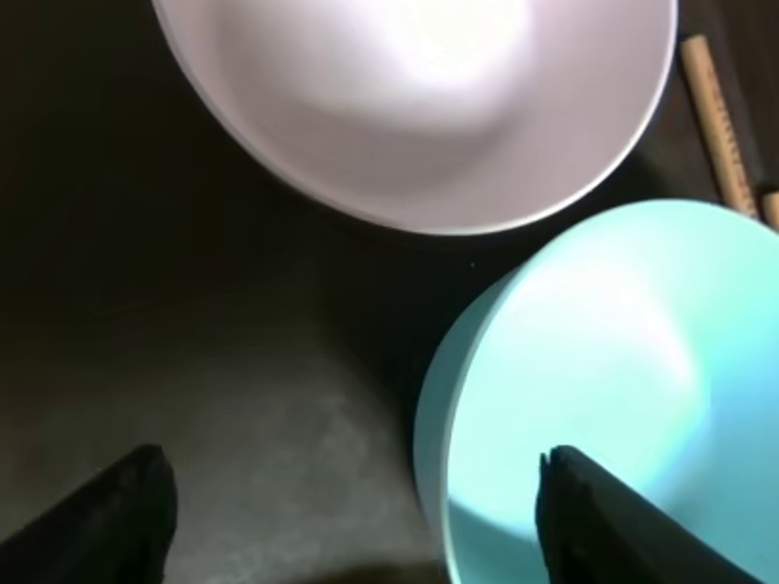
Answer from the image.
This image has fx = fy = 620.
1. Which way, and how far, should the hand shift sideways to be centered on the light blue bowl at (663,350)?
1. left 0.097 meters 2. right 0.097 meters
2
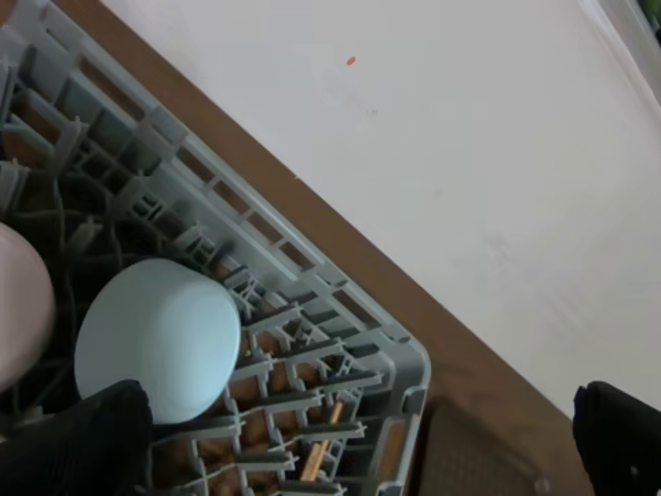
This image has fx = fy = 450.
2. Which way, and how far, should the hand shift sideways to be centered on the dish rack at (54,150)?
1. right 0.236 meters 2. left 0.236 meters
2
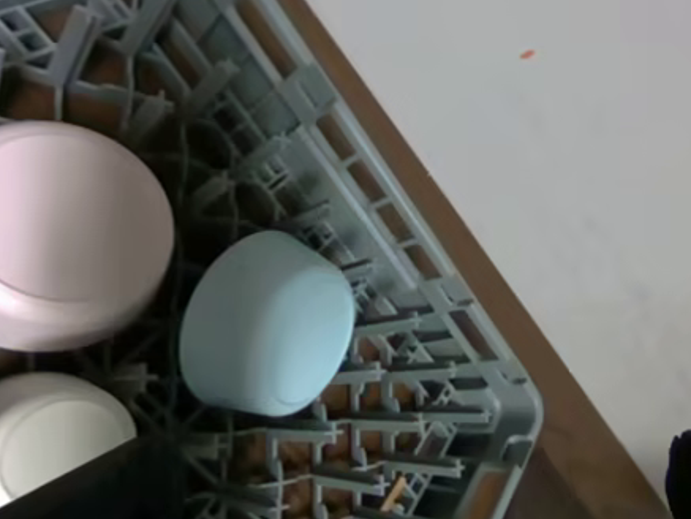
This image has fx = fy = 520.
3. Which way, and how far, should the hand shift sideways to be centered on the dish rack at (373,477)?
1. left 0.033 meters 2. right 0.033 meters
1
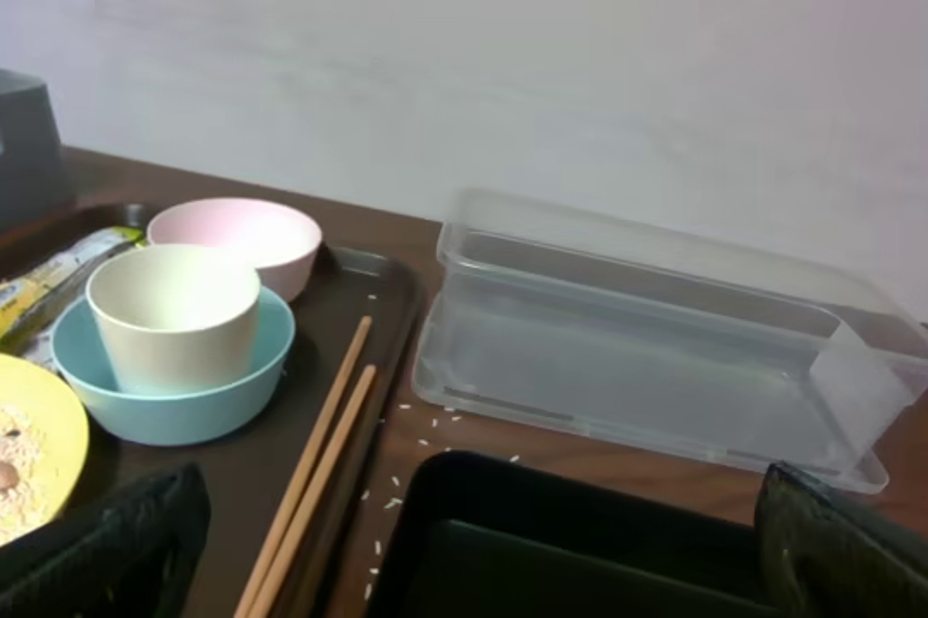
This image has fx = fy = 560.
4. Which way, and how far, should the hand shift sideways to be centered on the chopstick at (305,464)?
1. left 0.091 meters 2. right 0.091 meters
1
